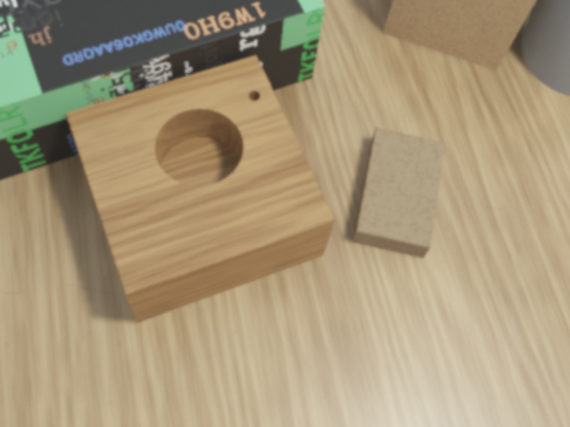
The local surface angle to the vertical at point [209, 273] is 0 deg.
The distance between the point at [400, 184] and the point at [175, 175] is 0.135 m.
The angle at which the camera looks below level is 65 deg.
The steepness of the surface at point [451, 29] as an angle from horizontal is 90 deg.
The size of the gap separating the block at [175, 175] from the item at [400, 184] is 0.019 m.
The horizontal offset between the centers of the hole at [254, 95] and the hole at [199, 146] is 0.046 m.
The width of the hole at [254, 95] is 0.007 m.
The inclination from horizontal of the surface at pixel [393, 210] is 0 deg.
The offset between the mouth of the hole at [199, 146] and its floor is 0.032 m.
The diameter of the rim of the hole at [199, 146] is 0.050 m.
